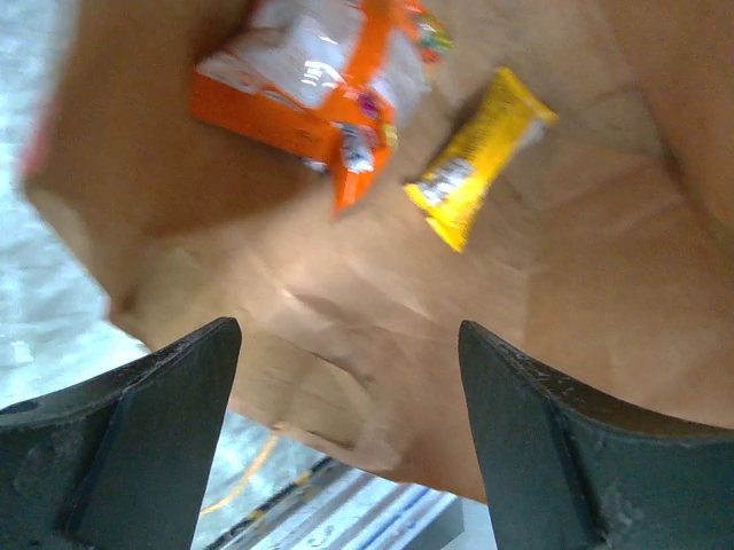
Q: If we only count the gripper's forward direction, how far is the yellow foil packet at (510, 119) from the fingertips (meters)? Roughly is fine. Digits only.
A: 0.21
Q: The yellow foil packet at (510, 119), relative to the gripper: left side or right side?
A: right
